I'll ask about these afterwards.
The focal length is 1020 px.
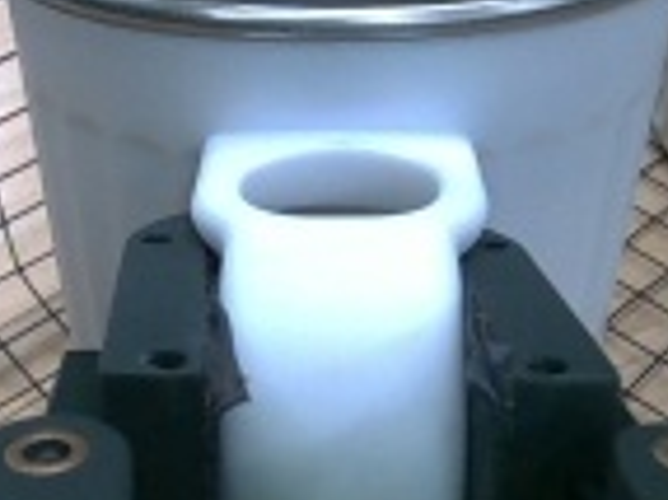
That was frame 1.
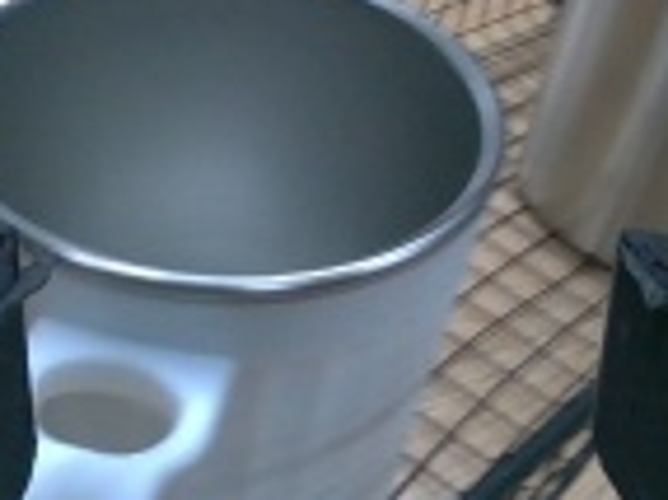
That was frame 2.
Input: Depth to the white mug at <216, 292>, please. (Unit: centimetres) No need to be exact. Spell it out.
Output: twelve centimetres
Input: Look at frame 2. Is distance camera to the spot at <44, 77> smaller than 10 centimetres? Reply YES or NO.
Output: NO
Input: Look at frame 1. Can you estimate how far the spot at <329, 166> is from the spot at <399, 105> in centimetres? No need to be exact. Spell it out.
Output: one centimetre
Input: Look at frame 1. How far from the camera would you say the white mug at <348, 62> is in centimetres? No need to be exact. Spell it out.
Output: ten centimetres
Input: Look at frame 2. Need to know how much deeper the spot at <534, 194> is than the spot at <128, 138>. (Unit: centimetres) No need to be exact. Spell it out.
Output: twelve centimetres
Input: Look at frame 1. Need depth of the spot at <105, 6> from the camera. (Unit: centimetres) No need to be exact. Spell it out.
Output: ten centimetres
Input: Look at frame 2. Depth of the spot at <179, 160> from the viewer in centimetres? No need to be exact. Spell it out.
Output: nineteen centimetres
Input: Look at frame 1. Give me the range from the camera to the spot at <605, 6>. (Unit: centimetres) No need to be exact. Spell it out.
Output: eleven centimetres
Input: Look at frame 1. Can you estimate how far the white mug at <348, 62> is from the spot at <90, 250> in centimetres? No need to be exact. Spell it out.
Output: five centimetres
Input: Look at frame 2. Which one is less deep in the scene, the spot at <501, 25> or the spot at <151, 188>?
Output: the spot at <151, 188>
